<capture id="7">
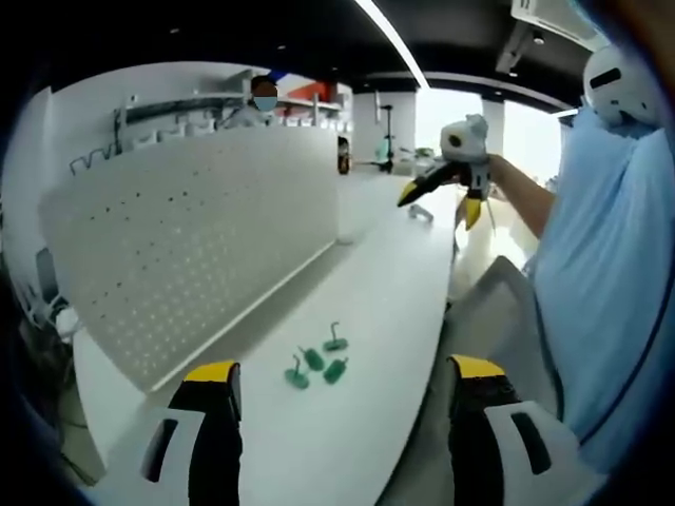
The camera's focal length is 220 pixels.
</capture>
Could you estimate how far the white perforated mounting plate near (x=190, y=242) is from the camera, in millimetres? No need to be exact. about 302 millimeters
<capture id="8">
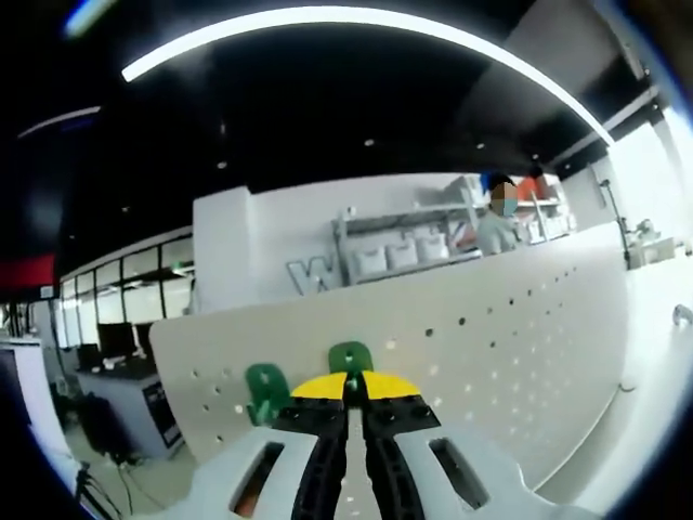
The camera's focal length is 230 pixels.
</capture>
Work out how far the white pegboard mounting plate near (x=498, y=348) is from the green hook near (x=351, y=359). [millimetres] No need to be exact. about 113 millimeters
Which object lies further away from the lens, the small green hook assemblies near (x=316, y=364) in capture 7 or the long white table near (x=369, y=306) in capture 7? the long white table
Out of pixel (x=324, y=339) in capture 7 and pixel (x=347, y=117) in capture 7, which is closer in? pixel (x=324, y=339) in capture 7
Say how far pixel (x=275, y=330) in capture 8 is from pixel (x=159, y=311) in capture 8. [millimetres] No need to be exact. about 3955 millimeters
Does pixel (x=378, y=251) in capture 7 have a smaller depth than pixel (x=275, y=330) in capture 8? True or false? false
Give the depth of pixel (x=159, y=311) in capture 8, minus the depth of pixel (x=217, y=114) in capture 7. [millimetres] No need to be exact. 496 millimeters
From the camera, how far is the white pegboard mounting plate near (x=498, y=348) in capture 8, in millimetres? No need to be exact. about 139 millimeters
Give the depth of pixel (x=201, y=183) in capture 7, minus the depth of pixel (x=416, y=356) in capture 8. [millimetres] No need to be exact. 163 millimeters
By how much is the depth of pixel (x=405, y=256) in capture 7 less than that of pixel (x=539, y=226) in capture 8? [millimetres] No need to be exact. 1942 millimeters
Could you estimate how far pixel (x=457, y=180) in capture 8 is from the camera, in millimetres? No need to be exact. about 2521 millimeters
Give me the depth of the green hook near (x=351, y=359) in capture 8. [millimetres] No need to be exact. about 123 millimeters
